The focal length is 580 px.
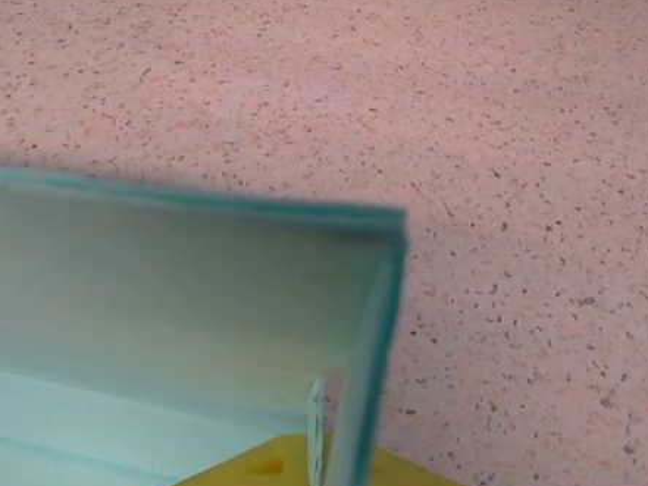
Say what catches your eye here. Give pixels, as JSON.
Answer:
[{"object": "box", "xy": [99, 279]}]

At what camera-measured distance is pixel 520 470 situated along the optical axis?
0.197m

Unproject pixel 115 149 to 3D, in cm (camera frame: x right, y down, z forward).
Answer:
(-10.0, -4.5, 27.4)

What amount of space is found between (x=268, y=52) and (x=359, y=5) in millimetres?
75

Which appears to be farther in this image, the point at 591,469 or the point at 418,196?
the point at 418,196

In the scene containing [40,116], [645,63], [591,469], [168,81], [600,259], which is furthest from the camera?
[645,63]

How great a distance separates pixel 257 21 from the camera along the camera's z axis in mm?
344

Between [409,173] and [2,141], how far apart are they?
0.196m

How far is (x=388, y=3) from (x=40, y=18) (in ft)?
0.688

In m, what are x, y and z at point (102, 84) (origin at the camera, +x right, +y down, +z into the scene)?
(-0.117, -0.084, 0.301)

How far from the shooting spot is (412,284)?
24.0 centimetres

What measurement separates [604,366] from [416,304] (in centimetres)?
7.5

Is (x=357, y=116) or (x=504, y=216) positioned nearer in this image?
(x=504, y=216)

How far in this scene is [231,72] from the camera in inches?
12.34

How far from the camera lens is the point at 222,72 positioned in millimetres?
313

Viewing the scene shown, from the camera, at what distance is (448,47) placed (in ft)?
1.116

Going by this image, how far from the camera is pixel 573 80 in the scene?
0.329 meters

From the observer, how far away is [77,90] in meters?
0.297
